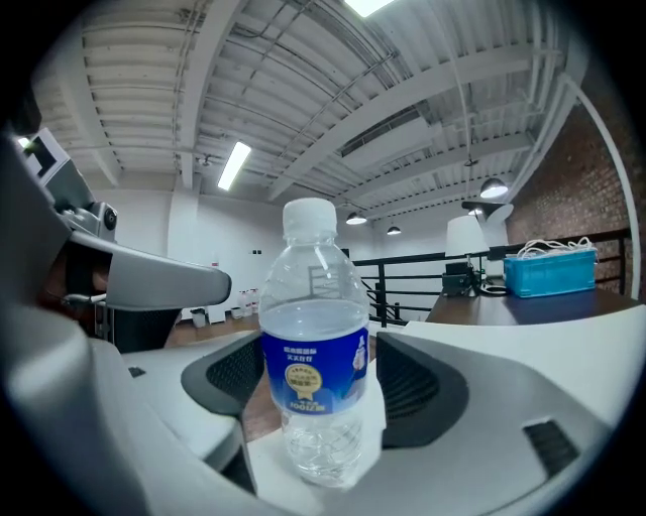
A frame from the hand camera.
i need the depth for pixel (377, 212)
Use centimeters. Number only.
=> 474.3
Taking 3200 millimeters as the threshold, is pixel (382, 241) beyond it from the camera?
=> Yes.
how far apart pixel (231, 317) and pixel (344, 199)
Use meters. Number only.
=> 3.771
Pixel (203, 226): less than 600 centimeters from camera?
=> Yes.
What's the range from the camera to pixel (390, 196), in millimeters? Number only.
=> 3961
